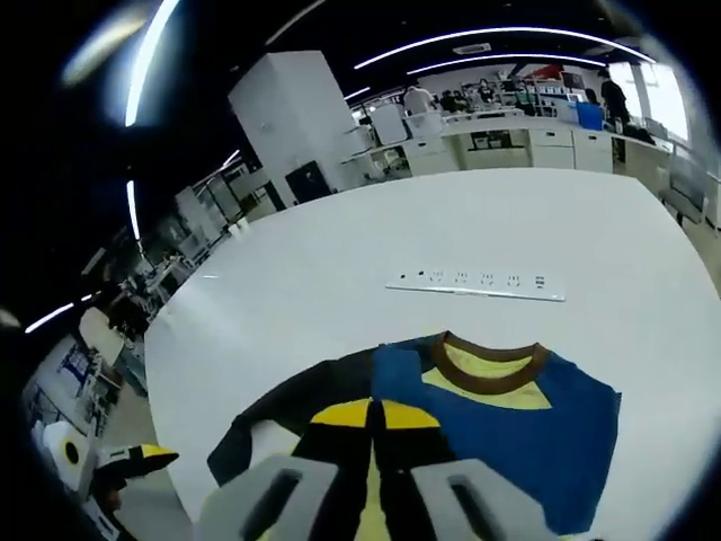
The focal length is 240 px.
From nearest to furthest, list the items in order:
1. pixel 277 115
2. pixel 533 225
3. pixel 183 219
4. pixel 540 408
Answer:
pixel 540 408 → pixel 533 225 → pixel 277 115 → pixel 183 219

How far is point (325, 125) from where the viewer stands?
7.067 ft

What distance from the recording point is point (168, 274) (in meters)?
3.329

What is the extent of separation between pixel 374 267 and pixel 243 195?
262.28 inches

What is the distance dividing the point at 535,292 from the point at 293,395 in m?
0.372

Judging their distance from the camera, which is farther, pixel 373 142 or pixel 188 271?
pixel 188 271

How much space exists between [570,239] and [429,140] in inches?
72.30

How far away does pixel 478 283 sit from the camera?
1.117 feet

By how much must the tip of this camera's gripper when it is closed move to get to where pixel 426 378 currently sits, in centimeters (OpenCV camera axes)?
(5.4, 4.8, 13.2)

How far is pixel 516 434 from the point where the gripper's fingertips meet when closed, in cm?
15.8

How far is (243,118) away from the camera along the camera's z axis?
203.2 centimetres

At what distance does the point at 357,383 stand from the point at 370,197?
0.728 m

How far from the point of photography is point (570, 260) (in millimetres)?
288

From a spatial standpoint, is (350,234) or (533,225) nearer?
(533,225)

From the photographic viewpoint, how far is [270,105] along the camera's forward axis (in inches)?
72.37

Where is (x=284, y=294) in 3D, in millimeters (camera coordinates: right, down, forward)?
(-208, 11, 544)

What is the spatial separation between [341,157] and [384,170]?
1.967 feet

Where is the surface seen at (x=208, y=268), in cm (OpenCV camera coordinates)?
(-96.1, -12.6, 116.6)

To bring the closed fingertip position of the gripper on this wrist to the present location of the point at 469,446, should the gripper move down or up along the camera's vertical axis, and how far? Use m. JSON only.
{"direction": "down", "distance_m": 0.089}

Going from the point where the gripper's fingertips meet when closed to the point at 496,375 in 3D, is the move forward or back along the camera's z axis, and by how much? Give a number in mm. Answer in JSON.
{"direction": "forward", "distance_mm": 96}

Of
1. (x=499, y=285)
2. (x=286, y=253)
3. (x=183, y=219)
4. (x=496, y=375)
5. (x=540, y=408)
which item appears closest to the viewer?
(x=540, y=408)

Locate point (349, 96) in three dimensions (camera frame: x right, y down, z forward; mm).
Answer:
(-566, -5203, 4774)

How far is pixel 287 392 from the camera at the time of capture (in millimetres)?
291

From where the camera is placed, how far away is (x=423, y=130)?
170.6cm

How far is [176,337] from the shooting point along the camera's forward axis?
0.660 metres

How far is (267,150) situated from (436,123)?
1927 millimetres

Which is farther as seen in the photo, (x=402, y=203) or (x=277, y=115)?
(x=277, y=115)
